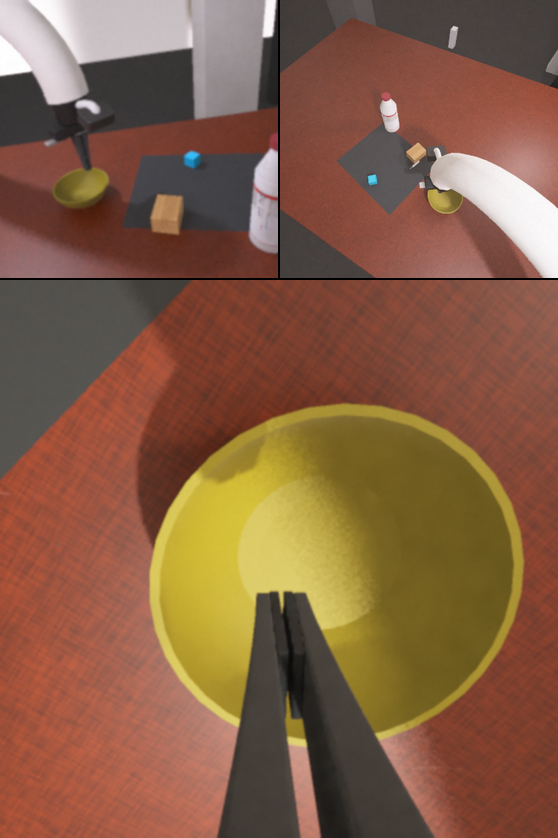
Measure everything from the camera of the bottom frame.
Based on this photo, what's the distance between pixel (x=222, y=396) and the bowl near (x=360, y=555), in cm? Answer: About 7.6 cm.
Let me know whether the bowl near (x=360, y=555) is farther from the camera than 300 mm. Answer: No.
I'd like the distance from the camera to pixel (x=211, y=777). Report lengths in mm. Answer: About 241 mm.
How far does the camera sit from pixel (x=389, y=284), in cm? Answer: About 17.5 cm.
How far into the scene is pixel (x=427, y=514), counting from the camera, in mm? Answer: About 191 mm.
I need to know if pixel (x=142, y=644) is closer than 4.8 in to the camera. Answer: No.
